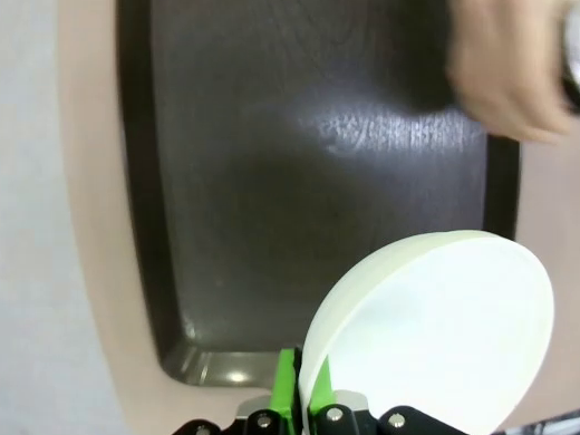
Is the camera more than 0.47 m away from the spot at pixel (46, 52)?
No.
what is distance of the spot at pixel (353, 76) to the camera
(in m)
0.281
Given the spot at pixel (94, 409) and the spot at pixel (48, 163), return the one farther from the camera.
spot at pixel (94, 409)
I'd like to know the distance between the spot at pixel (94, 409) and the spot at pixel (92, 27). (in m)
0.355
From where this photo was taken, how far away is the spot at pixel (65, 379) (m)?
0.334
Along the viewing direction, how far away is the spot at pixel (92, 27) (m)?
0.250
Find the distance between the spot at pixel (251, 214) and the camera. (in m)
0.304
